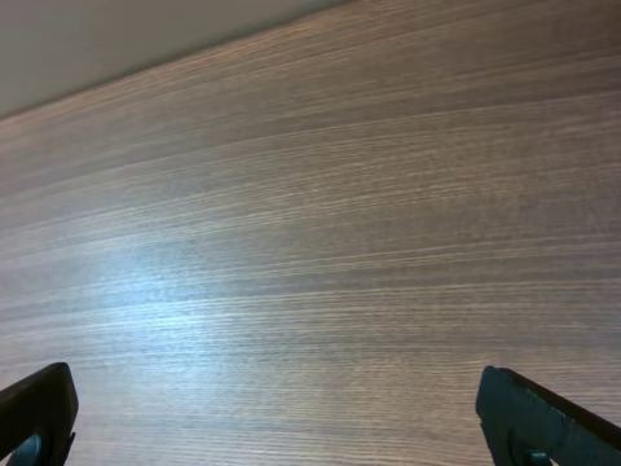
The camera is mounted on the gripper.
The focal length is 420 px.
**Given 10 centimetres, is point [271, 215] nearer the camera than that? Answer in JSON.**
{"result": false}

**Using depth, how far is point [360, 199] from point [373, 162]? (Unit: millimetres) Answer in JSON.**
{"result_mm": 30}

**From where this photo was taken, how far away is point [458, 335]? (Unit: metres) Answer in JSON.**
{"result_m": 0.283}

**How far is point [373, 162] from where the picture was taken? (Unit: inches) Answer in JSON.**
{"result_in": 12.6}

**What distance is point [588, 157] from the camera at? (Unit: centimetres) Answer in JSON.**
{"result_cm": 28.0}

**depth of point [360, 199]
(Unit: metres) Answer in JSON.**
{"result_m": 0.319}

